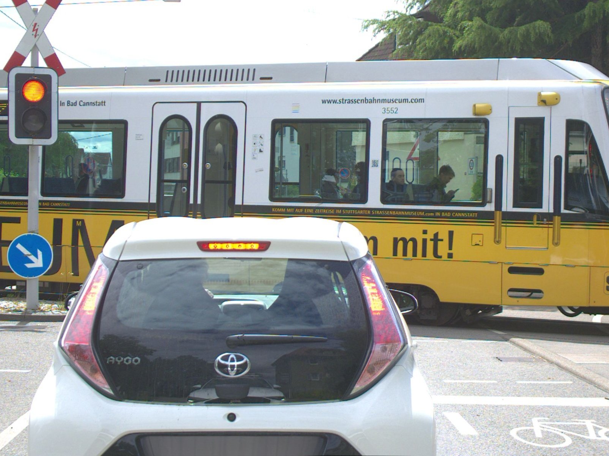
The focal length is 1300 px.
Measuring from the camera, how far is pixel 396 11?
2662cm

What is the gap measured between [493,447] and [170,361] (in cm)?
394

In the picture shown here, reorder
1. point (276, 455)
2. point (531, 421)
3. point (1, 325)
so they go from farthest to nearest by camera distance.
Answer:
point (1, 325) → point (531, 421) → point (276, 455)

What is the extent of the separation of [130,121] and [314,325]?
49.0 ft

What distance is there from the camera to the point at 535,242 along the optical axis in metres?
17.3

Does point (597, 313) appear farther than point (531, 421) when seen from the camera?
Yes

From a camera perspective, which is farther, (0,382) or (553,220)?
(553,220)

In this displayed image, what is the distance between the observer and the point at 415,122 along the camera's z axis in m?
17.9

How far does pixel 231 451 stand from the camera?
493 centimetres

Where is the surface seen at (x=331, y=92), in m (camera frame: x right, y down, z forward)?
(0.38, -1.89, 18.33)

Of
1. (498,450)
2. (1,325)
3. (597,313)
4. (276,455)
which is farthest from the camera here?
(597,313)

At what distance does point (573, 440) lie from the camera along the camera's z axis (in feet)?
29.0

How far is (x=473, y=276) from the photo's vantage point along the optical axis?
1758cm

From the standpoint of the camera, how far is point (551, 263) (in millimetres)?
17250

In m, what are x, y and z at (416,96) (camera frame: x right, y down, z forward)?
(1.54, -1.79, 17.90)

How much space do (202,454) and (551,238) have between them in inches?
511

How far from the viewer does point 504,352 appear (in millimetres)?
14988

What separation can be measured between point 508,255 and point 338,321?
12587 millimetres

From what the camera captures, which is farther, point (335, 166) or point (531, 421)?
point (335, 166)

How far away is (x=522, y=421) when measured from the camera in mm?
9609

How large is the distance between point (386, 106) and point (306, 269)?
13.0 meters

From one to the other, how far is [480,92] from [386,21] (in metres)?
10.7

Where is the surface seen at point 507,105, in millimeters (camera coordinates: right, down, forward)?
(2718, -1633, 17444)
